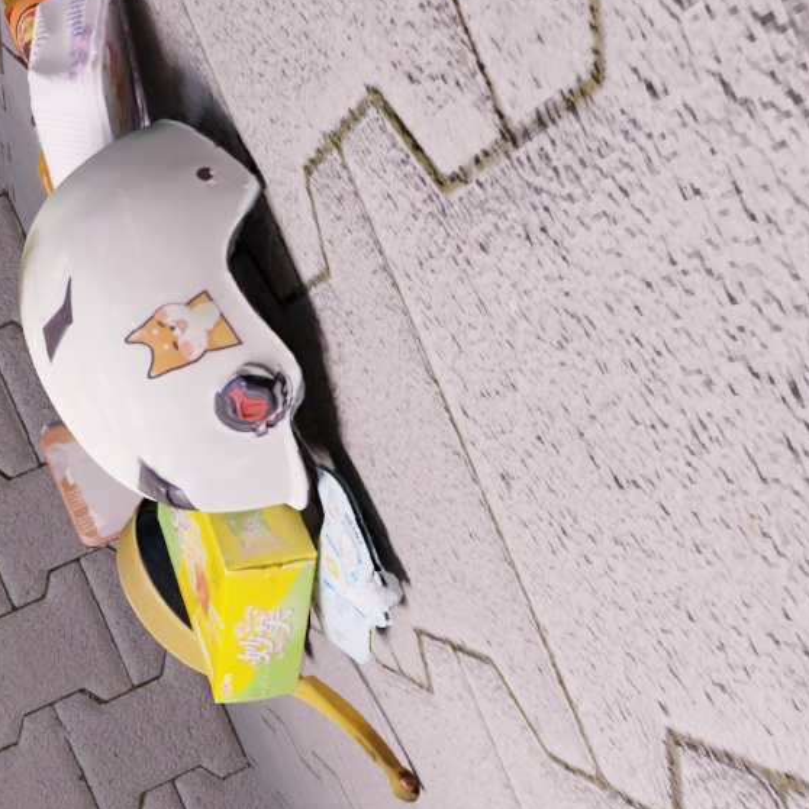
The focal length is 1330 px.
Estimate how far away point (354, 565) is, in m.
0.918
